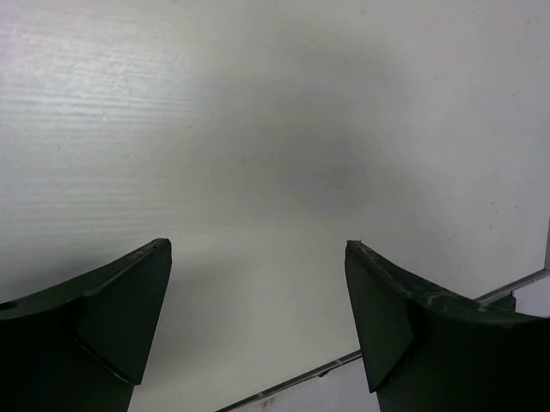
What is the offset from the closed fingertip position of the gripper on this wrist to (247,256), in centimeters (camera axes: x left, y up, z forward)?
(1.2, -2.1, 12.3)

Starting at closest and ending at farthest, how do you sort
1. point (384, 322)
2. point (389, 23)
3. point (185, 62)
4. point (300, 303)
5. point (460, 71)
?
point (384, 322)
point (185, 62)
point (300, 303)
point (389, 23)
point (460, 71)

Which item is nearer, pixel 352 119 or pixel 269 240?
pixel 269 240

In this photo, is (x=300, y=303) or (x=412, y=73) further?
(x=412, y=73)

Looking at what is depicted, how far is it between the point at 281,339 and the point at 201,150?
0.592 feet

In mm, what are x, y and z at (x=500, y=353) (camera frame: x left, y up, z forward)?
(-35, -22, 50)

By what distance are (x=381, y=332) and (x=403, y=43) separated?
1.111ft

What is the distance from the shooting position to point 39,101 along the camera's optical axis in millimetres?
187

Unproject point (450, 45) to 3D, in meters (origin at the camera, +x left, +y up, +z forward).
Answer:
(-0.213, 0.192, 0.391)

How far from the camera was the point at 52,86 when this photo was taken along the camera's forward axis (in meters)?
0.189

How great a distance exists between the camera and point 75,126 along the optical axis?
0.646 feet

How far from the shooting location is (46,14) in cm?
18.4

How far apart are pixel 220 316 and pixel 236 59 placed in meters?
0.196

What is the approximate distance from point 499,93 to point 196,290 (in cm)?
48.9

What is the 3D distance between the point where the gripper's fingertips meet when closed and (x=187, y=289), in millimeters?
120

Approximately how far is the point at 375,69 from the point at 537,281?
55.9 centimetres

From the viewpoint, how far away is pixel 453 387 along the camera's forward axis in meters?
0.065

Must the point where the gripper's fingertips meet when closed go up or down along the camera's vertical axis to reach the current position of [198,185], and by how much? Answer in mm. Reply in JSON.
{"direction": "up", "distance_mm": 34}

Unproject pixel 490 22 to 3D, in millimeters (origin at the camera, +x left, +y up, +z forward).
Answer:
(-287, 242, 432)

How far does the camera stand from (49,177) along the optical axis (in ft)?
0.634

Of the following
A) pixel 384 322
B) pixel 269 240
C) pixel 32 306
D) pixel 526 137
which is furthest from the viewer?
pixel 526 137

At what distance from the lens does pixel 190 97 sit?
232 mm

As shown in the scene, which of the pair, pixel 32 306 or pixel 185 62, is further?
pixel 185 62

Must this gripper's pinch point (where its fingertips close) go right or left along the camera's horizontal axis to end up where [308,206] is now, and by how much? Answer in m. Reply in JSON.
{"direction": "right", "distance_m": 0.041}

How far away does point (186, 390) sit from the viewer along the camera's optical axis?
0.843ft

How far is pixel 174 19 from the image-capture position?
220 mm

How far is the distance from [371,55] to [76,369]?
339 mm
